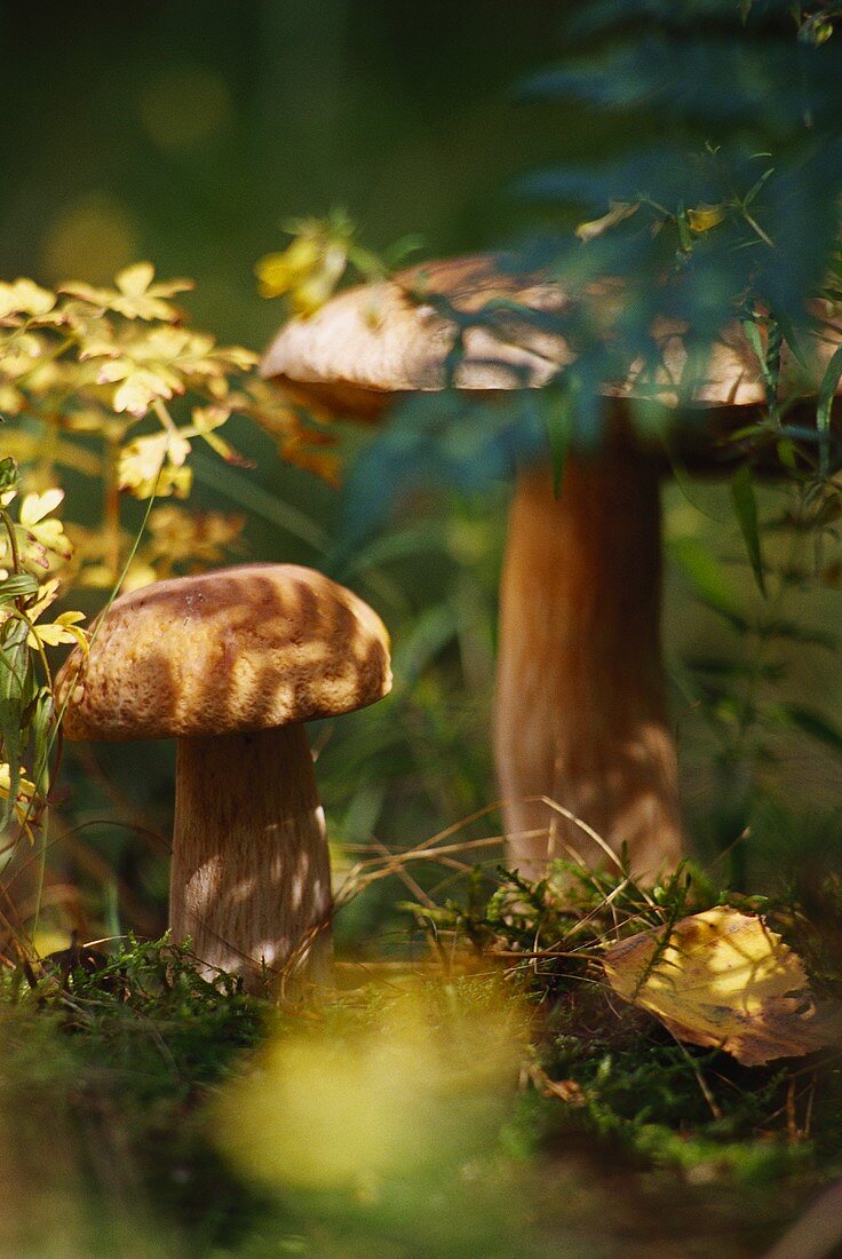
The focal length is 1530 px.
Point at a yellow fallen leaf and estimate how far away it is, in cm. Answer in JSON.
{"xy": [724, 986], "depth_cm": 31.9}
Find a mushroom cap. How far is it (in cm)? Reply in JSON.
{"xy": [224, 657], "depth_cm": 31.5}
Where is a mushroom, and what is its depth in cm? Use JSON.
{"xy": [235, 742], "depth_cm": 35.1}
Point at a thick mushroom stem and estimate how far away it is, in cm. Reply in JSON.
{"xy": [586, 667], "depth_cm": 43.8}
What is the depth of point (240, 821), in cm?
35.5
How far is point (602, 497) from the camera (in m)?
0.430
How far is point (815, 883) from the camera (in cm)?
34.3
